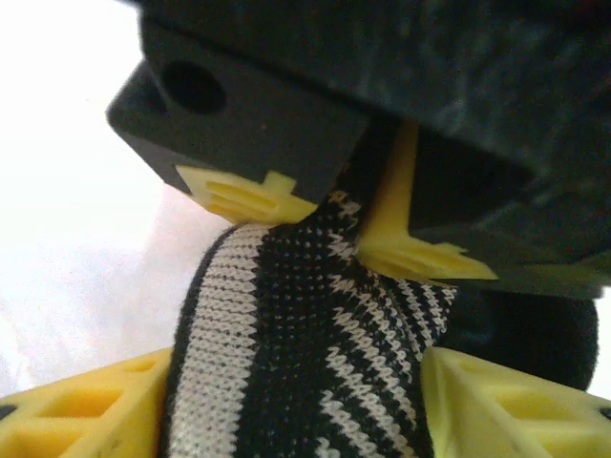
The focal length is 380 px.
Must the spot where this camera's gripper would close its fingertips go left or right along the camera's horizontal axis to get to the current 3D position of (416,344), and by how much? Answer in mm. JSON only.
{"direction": "right", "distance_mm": 24}

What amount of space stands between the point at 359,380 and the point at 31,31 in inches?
6.16

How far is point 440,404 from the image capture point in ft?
0.250

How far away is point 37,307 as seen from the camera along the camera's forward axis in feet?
0.338

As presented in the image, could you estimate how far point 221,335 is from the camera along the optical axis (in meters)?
0.066

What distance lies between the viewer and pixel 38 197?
0.369 ft

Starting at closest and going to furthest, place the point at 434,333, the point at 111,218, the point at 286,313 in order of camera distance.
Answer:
the point at 286,313, the point at 434,333, the point at 111,218

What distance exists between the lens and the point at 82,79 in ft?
0.417

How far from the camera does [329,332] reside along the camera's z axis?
6.9 centimetres

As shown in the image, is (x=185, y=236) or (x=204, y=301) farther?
(x=185, y=236)

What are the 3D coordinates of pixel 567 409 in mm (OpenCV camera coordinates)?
(44, 30, 62)

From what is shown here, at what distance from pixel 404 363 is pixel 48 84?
140mm

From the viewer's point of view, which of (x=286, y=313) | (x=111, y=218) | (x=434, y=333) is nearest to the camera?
(x=286, y=313)

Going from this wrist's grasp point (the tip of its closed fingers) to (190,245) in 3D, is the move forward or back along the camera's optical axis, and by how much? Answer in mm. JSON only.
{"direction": "forward", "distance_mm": 20}

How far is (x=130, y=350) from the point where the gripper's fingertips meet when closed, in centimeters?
5.0

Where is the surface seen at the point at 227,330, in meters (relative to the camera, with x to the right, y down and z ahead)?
(-0.014, 0.018, 0.067)

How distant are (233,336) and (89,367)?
2.34 inches

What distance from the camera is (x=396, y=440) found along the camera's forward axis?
0.229 ft

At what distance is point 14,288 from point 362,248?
99 mm

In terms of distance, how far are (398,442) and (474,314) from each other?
0.157ft

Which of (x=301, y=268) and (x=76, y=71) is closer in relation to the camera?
(x=301, y=268)

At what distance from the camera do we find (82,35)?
0.133m

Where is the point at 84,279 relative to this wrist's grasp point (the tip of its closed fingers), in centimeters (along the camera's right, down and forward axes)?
(-6.4, -1.9, 1.3)

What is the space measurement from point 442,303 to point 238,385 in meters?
0.052

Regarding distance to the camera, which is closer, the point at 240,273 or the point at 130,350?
the point at 240,273

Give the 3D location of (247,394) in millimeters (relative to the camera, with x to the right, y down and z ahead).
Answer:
(-9, 28, 63)

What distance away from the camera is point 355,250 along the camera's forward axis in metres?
0.072
